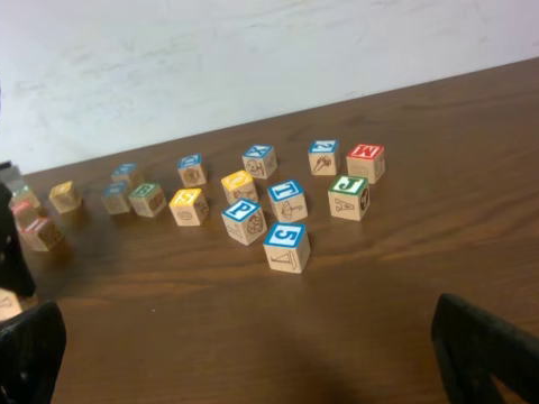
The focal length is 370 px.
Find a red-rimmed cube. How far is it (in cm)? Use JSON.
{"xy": [365, 157], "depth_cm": 37.6}
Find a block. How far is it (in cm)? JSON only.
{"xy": [285, 241], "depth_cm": 30.3}
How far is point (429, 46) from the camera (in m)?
0.539
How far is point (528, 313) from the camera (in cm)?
23.3
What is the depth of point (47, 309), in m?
0.090
